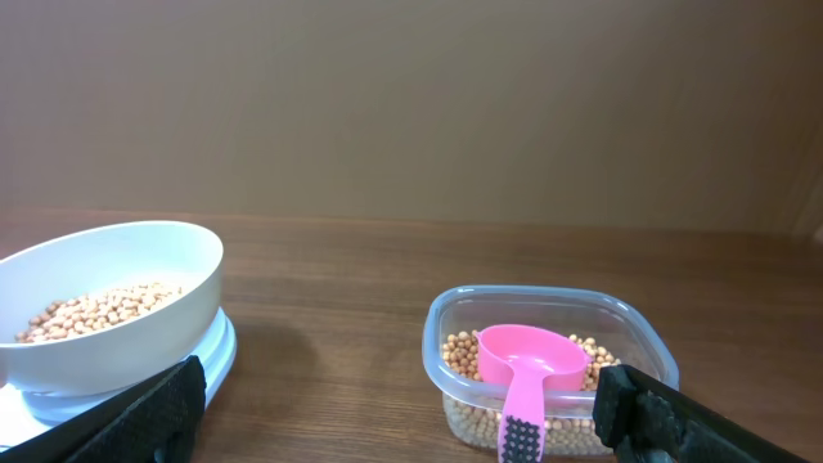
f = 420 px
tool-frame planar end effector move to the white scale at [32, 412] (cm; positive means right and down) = -25, 15
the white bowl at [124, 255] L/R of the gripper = left
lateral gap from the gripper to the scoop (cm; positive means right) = 10
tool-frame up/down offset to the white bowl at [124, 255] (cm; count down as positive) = 10
